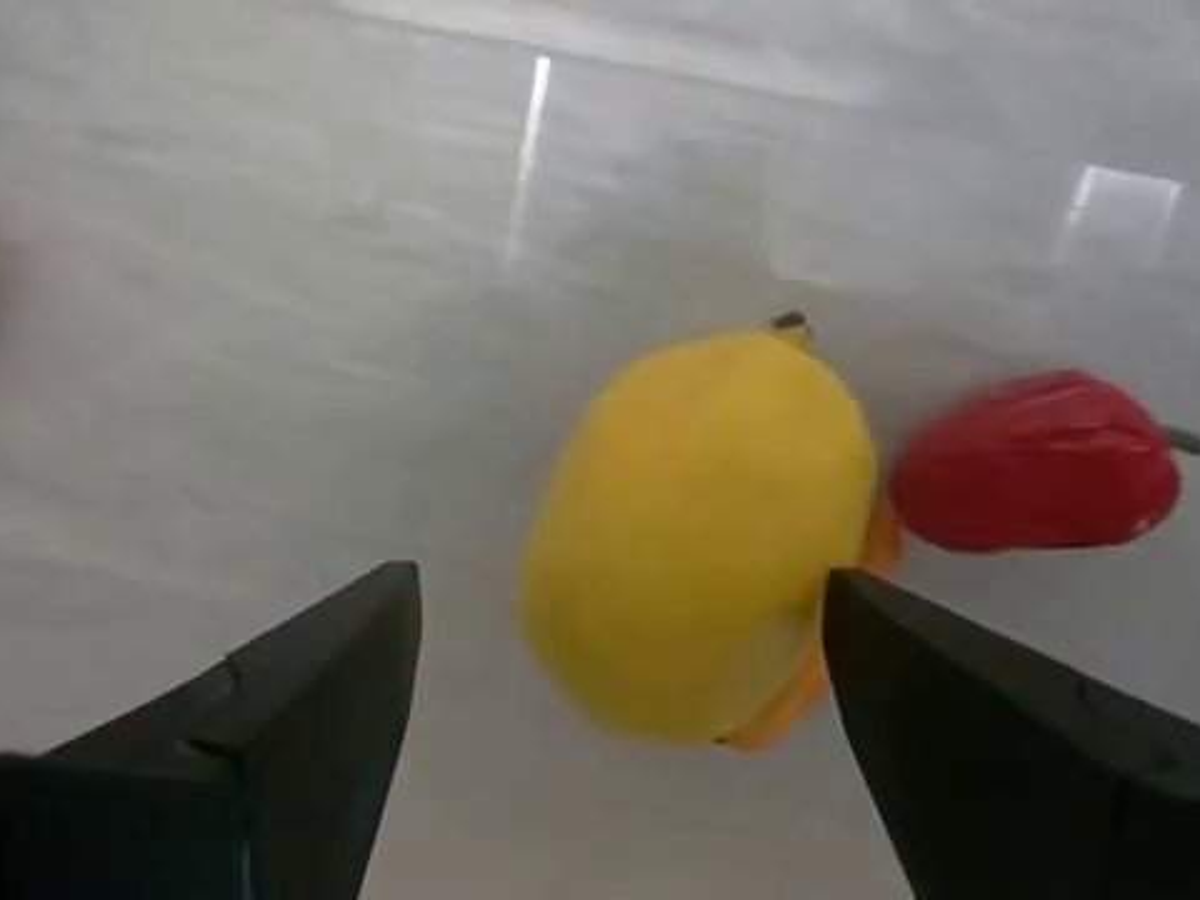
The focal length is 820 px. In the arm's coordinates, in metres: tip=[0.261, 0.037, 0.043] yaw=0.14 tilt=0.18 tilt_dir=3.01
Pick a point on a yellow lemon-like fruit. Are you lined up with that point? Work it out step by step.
Yellow lemon-like fruit: at (696, 541)
Spot straight below the gripper: (635, 563)
Error right in the picture ≈ 0.009 m
Error up in the picture ≈ 0.004 m
Picture right, in the arm's axes = (cos(yaw), sin(yaw)) = (cos(0.14), sin(0.14)) = (0.990, 0.140)
Picture up, in the arm's axes = (-sin(yaw), cos(yaw)) = (-0.140, 0.990)
Move = error right · picture right + error up · picture up = 0.009 · (0.990, 0.140) + 0.004 · (-0.140, 0.990) = (0.008, 0.005) m
New position = tip + move = (0.261, 0.037) + (0.008, 0.005) = (0.269, 0.042) m
Length of the move = √(0.008² + 0.005²) = 0.009 m
Lined up (within 0.02 m)? 0.009 < 0.02, so yes
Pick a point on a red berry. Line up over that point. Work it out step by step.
Red berry: at (1033, 468)
Spot straight below the gripper: (635, 563)
Error right in the picture ≈ 0.062 m
Error up in the picture ≈ 0.008 m
Picture right, in the arm's axes = (cos(yaw), sin(yaw)) = (cos(0.14), sin(0.14)) = (0.990, 0.140)
Picture up, in the arm's axes = (-sin(yaw), cos(yaw)) = (-0.140, 0.990)
Move = error right · picture right + error up · picture up = 0.062 · (0.990, 0.140) + 0.008 · (-0.140, 0.990) = (0.060, 0.017) m
New position = tip + move = (0.261, 0.037) + (0.060, 0.017) = (0.321, 0.054) m
Length of the move = √(0.060² + 0.017²) = 0.062 m
Already lined up (within 0.02 m)? 0.062 ≥ 0.02, so no
